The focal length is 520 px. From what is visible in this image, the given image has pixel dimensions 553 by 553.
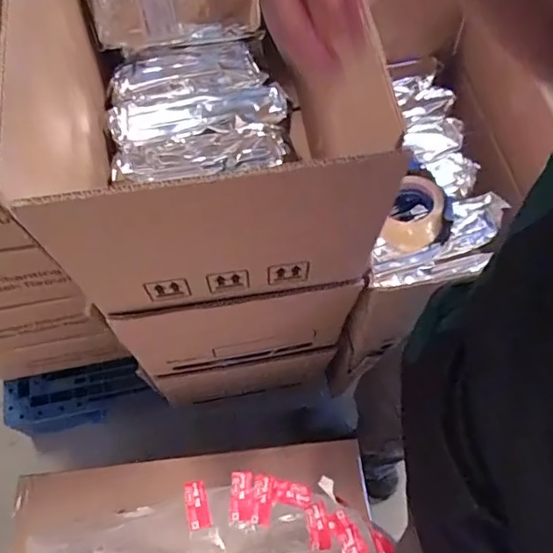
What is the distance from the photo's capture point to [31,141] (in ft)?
2.03

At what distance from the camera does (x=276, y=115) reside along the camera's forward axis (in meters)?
0.73

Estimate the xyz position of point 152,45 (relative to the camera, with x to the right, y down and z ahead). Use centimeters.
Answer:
(-18.5, -34.7, 76.4)

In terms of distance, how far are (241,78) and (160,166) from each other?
0.19 m

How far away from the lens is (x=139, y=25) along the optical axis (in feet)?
2.42

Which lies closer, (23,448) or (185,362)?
(185,362)

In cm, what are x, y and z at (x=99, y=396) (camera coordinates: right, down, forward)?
(-41.7, 28.1, 122.3)

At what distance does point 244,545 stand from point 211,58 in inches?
26.19

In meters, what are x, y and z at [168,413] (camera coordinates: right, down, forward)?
(-0.261, 0.328, 1.262)

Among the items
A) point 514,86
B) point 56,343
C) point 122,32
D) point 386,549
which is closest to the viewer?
point 386,549

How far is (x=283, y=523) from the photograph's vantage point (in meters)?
0.62

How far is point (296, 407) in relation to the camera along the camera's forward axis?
4.357 feet

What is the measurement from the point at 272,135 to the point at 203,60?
0.585ft

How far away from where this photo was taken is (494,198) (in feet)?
2.67

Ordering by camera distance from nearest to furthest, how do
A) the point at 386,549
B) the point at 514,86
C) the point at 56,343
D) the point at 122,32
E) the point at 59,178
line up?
the point at 386,549, the point at 59,178, the point at 122,32, the point at 514,86, the point at 56,343

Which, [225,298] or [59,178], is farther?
[59,178]

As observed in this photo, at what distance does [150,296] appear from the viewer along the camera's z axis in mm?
566

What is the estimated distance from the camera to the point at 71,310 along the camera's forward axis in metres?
0.96

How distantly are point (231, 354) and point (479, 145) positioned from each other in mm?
533

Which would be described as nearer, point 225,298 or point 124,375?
point 225,298

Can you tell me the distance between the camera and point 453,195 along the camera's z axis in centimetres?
87.1

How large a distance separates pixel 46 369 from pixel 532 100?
3.645 ft

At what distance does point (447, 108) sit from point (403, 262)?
12.53 inches
